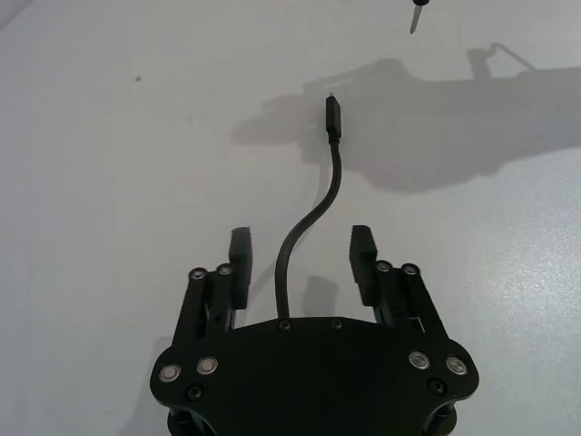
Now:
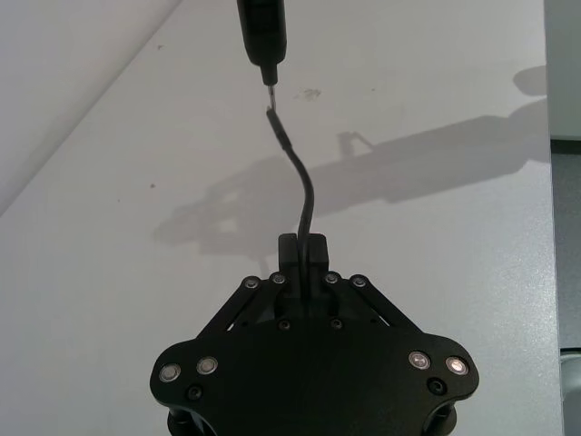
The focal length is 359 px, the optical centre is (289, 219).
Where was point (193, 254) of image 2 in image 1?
[191, 166]
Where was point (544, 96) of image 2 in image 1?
out of view
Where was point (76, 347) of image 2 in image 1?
[40, 255]
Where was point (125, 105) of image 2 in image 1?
out of view
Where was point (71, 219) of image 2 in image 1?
[42, 104]
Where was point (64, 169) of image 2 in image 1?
[36, 41]
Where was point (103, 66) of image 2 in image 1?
out of view
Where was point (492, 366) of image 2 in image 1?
[530, 338]
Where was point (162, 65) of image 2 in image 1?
out of view
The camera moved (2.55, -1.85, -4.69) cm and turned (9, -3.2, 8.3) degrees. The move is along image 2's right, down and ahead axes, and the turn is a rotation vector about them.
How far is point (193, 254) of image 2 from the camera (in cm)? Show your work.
Same point in image 1: (191, 166)
Lens distortion: small
Without the rotation = (191, 166) rotated by (-9, 3.2, -8.3) degrees = (210, 236)
Disparity in y = 236 - 254 = -18 px
Pixels from centre = 236 - 219 = 17 px
Depth = (focal length · move down - pixels from centre · move ahead) / disparity = (359 · (-1.85) - 17 · (-4.69)) / (-18) = (-664.15 - (-79.73)) / (-18) = -584.42 / (-18) = 32.5 cm
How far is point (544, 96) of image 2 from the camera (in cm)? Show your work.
Same point in image 1: out of view, so can't triangulate
Depth by eye ≈ 33.5 cm
